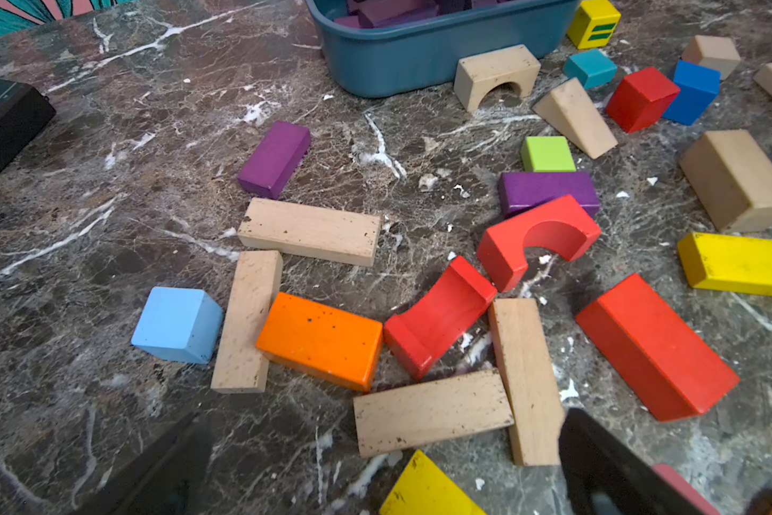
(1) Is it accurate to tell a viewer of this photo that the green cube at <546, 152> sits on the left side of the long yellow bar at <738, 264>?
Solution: yes
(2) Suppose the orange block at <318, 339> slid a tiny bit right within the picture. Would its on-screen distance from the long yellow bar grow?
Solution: no
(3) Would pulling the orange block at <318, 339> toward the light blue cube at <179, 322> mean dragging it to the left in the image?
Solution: yes
